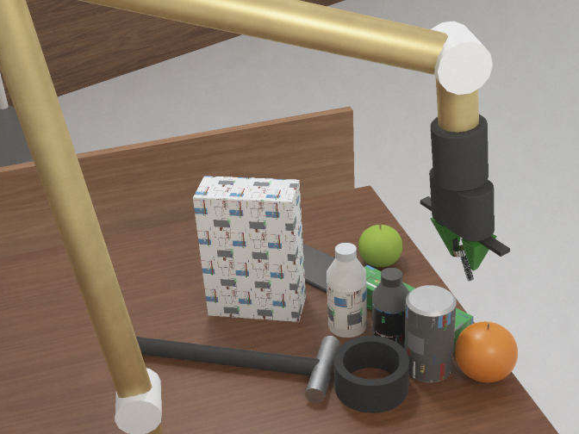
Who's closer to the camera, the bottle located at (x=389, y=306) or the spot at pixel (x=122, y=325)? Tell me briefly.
The spot at pixel (x=122, y=325), I think.
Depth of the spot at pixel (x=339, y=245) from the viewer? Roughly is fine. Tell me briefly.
1.2 m or so.
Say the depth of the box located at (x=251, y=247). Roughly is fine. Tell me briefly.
I'd say 1.3 m.
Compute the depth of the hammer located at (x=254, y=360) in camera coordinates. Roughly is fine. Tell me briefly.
Close to 1.2 m.
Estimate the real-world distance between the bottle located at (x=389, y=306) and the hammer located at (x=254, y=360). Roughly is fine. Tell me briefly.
0.2 m or so.
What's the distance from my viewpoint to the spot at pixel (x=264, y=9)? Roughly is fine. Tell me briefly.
Roughly 0.8 m.
